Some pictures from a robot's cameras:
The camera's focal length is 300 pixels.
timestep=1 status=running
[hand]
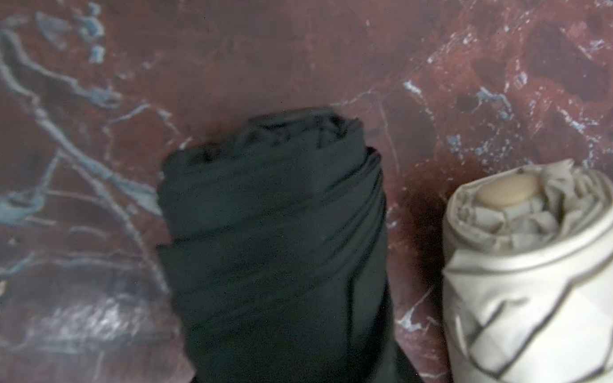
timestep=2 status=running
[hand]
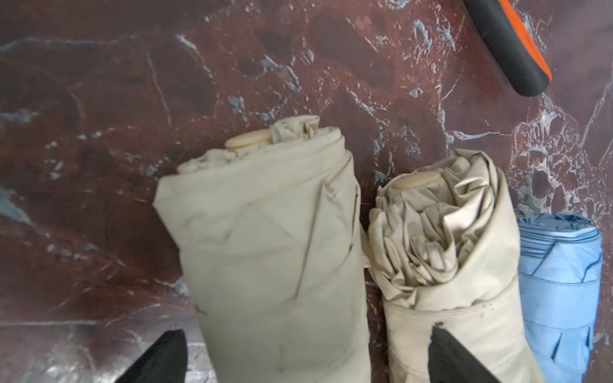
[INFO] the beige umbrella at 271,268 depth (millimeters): 80
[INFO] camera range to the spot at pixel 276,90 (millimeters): 128
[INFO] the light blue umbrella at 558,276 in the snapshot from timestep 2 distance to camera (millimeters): 182
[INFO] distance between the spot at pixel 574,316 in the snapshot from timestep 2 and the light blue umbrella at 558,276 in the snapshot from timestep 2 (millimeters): 26
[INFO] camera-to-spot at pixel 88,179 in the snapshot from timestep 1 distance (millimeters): 88
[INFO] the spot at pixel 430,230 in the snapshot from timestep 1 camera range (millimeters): 122
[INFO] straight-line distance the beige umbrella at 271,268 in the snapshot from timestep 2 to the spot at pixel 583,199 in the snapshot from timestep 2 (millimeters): 313
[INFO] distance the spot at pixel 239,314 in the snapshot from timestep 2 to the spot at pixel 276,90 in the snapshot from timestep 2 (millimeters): 86
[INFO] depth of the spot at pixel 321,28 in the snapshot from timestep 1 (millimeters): 98
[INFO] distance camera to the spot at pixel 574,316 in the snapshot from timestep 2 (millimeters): 186
